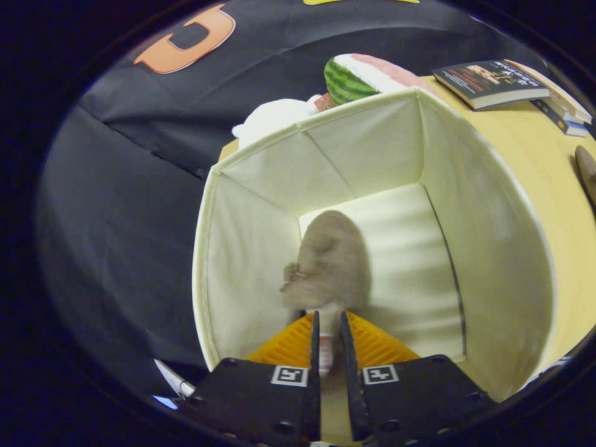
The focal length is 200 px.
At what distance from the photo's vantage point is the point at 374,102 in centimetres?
10.4

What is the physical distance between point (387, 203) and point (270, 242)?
0.474 feet

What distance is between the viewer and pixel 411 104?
9.9 cm

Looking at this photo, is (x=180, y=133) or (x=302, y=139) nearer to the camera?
(x=302, y=139)

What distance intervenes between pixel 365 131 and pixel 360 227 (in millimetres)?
135

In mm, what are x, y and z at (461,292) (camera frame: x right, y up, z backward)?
(158, -81, -137)

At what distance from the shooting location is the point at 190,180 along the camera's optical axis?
2.264 feet

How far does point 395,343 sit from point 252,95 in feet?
2.21

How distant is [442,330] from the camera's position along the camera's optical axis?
0.14m

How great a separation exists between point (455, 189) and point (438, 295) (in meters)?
0.13

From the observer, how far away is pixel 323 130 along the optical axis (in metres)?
0.14

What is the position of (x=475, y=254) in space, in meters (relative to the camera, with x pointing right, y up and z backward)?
(0.121, -0.025, -0.096)

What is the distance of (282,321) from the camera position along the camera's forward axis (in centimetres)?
16.4

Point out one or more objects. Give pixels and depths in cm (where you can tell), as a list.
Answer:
- open storage box (490, 248): 7.2 cm
- table (534, 143)

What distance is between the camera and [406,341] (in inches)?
6.11

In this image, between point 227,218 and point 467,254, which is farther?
point 227,218

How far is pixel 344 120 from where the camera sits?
0.407 feet

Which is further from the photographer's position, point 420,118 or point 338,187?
point 338,187
